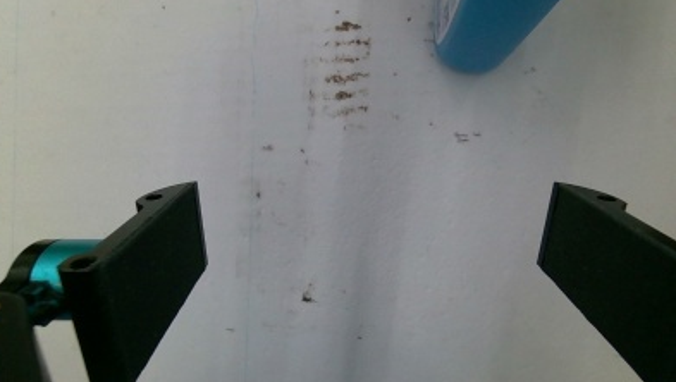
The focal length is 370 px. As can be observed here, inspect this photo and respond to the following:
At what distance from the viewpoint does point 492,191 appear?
23.4cm

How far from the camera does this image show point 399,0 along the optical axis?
0.240 metres

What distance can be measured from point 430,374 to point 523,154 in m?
0.152

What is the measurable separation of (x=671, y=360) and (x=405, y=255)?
178mm

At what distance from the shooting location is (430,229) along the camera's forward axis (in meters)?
0.239

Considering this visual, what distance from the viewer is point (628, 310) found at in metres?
0.073

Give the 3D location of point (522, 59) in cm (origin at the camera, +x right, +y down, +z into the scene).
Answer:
(11.5, -8.2, 23.2)

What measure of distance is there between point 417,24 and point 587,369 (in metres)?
0.241

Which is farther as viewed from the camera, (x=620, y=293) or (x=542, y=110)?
(x=542, y=110)

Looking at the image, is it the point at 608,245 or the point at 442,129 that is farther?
the point at 442,129

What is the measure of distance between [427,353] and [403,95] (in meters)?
0.167

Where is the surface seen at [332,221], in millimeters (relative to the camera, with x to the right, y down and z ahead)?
(-3, 20, 245)

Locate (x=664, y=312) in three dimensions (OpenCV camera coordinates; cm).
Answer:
(5.8, 2.1, 6.5)

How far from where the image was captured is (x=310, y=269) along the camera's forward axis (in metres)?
0.247

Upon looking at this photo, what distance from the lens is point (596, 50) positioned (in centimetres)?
22.7

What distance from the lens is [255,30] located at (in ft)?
0.821

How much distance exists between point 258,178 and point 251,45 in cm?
8.9

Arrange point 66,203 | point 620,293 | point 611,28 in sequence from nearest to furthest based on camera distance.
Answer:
point 620,293
point 611,28
point 66,203

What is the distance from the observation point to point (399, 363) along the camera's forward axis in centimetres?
24.2

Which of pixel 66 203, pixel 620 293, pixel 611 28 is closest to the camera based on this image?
pixel 620 293

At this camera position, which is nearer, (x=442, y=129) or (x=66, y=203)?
(x=442, y=129)

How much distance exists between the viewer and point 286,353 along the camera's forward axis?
9.82 inches

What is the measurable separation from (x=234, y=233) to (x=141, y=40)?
0.150m
